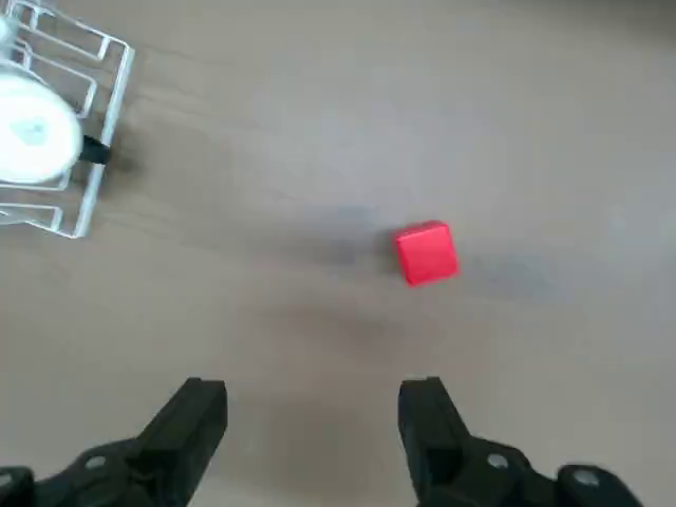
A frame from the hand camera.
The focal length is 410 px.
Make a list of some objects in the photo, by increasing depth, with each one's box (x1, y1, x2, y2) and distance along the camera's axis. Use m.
red cube: [394, 221, 459, 286], 0.375 m
white wire rack: [0, 0, 134, 239], 0.450 m

